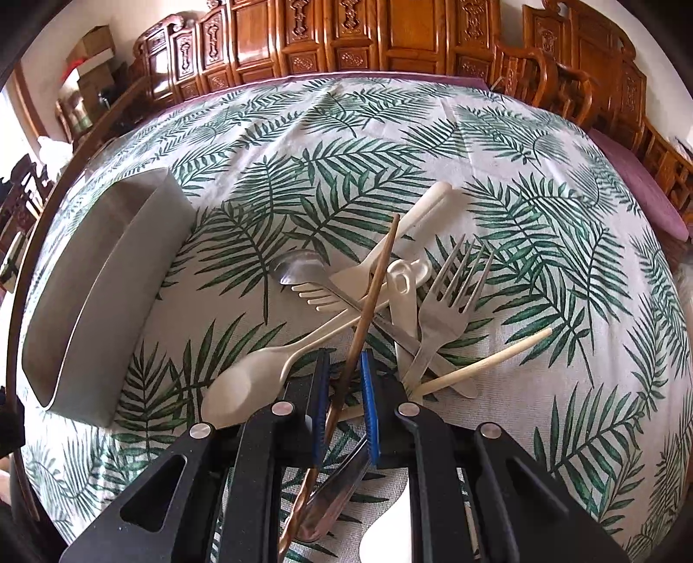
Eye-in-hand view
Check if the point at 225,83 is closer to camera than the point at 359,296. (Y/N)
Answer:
N.
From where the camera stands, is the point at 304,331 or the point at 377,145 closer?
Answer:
The point at 304,331.
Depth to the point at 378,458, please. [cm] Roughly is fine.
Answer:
6 cm.
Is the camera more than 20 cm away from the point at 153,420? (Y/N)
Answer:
N.
